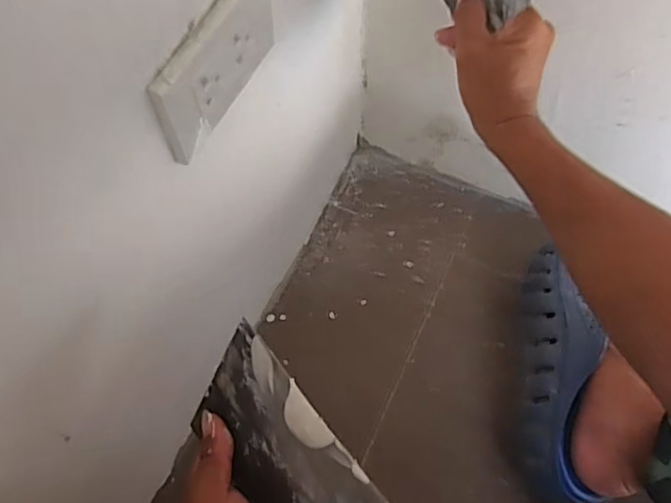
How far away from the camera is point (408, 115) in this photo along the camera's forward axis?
73.0cm

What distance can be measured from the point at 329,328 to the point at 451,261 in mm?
174

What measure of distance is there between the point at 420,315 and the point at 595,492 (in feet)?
0.828

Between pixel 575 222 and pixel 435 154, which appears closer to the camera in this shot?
pixel 575 222

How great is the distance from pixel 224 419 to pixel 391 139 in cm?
48.1

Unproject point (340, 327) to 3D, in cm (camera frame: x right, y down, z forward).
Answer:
(0.6, 8.8, 67.8)

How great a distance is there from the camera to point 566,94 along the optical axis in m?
0.580

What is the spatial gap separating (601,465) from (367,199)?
1.344 ft

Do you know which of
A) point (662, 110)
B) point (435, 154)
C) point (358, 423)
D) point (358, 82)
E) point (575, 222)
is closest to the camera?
point (575, 222)

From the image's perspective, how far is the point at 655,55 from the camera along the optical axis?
50.8cm

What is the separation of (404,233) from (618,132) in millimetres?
266

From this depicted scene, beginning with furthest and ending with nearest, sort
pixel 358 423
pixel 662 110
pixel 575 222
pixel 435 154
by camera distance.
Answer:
pixel 435 154, pixel 358 423, pixel 662 110, pixel 575 222

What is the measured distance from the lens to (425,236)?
0.740 meters

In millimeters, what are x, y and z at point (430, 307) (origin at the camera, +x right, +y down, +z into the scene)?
(112, 67, 690)

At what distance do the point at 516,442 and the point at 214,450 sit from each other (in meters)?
0.333

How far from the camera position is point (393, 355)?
663mm

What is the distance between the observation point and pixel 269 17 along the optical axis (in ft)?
1.335

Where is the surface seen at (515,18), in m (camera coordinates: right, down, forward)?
(0.137, -0.176, 0.449)

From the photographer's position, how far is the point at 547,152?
441 millimetres

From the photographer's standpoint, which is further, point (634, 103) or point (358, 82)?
point (358, 82)

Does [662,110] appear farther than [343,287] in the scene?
No

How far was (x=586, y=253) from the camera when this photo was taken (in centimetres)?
41.6

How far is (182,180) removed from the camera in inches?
15.80
